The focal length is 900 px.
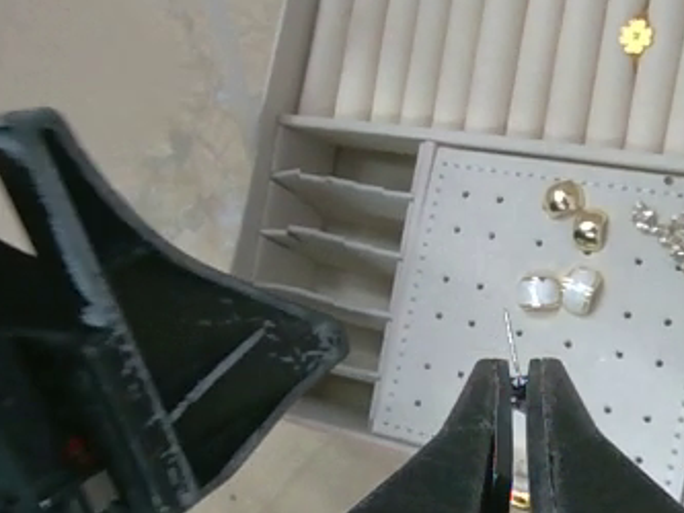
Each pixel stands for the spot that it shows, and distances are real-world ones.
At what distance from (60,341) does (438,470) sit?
140mm

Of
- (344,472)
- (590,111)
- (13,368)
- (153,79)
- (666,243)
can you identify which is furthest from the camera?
(153,79)

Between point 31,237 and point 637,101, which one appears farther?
point 637,101

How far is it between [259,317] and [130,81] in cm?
27.5

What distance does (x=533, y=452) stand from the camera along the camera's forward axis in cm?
9.8

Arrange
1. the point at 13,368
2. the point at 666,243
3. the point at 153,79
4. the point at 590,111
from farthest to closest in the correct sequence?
the point at 153,79 > the point at 590,111 > the point at 666,243 > the point at 13,368

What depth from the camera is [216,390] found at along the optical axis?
0.243 metres

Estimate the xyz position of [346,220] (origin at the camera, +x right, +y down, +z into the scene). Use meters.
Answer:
(0.003, -0.013, 0.335)

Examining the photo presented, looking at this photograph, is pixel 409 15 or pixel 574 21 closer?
pixel 574 21

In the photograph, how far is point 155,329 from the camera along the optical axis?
0.231 m

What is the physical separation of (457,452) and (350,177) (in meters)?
0.242

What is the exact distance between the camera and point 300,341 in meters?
0.267

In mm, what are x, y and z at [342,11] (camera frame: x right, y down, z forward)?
(2, -88, 330)

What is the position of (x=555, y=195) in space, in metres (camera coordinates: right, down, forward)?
(0.066, -0.019, 0.268)

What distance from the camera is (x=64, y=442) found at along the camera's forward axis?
0.224 m

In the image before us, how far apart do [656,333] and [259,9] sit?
0.914ft

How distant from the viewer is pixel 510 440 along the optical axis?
0.336 feet

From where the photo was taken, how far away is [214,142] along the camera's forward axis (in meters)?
0.456

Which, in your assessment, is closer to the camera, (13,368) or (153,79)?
(13,368)

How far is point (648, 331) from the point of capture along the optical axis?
0.805 ft

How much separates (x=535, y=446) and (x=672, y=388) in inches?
6.19

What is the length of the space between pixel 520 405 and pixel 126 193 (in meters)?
0.396

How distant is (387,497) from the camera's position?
8.7cm
